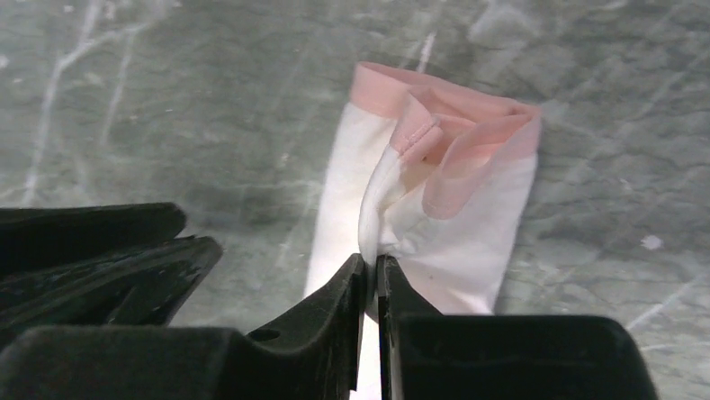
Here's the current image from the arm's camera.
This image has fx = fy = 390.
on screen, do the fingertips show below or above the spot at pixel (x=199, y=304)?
above

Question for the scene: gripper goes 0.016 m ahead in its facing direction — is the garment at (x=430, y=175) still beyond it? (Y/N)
Y

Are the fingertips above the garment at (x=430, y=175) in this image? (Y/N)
N

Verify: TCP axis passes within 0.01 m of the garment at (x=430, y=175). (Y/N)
N

